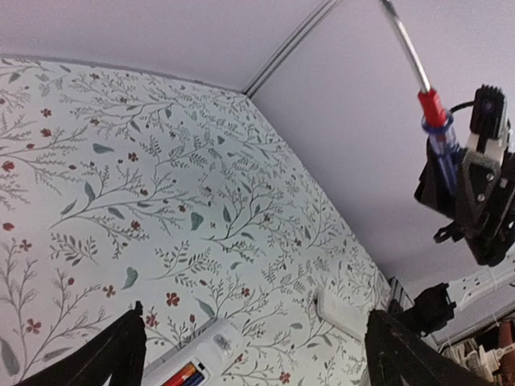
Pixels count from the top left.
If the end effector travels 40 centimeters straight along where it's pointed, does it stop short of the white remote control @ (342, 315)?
no
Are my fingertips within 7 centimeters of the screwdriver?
no
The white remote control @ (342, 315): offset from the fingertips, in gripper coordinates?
right 14.2 centimeters / down 27.4 centimeters / forward 21.3 centimeters
